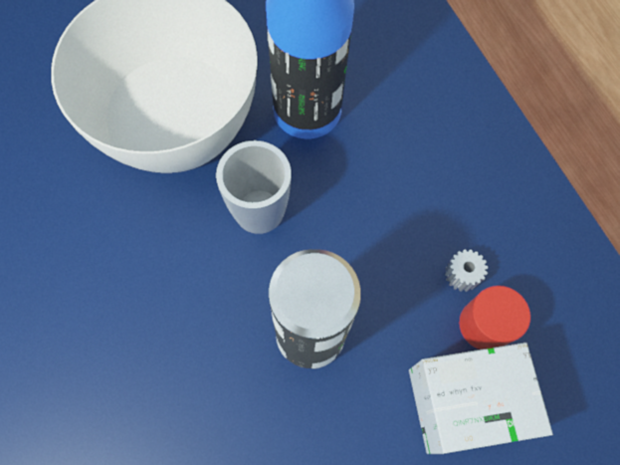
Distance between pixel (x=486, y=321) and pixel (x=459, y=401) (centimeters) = 6.6
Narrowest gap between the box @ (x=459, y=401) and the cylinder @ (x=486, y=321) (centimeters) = 0.4
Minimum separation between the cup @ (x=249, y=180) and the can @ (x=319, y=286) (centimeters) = 5.9
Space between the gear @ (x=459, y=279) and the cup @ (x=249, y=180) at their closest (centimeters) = 13.6
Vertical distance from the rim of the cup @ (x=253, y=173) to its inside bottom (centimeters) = 6.7
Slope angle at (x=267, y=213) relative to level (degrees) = 87
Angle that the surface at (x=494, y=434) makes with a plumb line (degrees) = 90
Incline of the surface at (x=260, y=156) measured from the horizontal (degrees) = 87
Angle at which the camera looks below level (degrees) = 70
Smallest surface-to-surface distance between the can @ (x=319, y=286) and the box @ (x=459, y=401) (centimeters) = 5.3
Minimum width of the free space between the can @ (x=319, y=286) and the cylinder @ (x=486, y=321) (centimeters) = 9.1
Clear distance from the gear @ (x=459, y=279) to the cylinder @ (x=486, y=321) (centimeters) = 0.9
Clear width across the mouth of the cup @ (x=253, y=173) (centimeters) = 4.6
